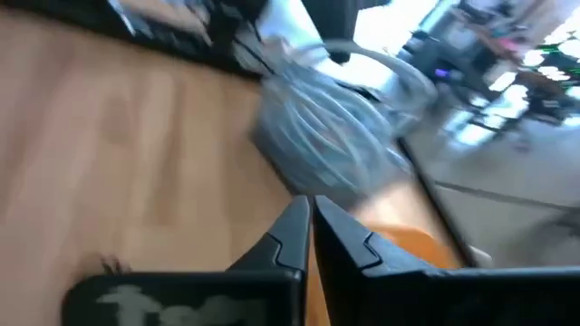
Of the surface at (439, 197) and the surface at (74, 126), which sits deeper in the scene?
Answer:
the surface at (439, 197)
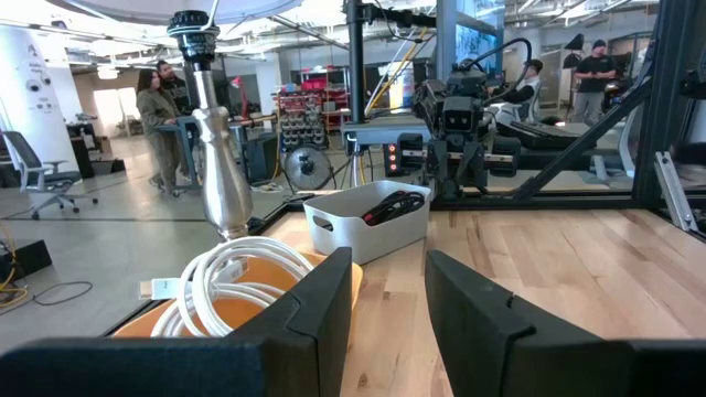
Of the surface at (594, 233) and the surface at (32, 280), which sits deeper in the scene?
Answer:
the surface at (32, 280)
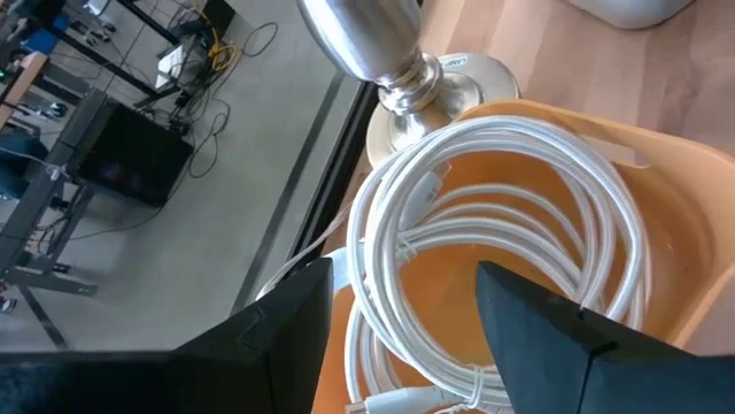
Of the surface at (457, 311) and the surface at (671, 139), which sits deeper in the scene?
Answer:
the surface at (457, 311)
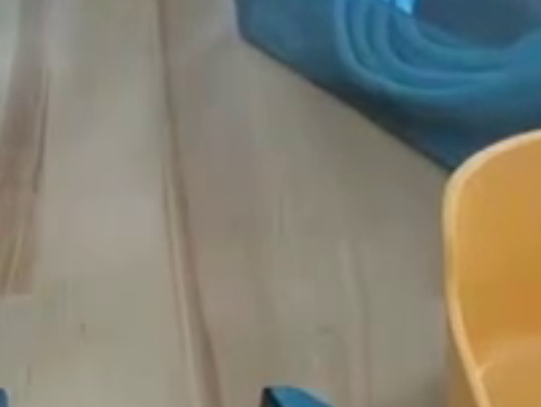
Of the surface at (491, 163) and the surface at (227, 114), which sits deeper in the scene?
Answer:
the surface at (227, 114)
